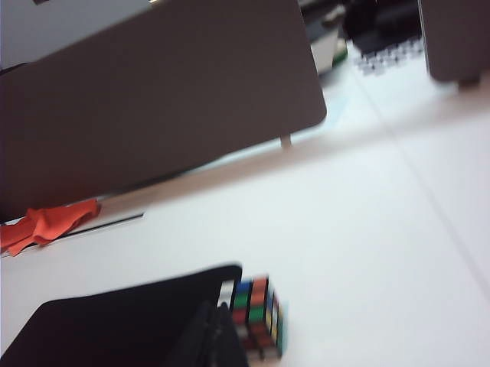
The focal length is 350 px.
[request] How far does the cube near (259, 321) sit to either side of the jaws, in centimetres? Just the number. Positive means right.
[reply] 1.5
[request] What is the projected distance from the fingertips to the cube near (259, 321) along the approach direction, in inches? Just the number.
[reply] 6.1
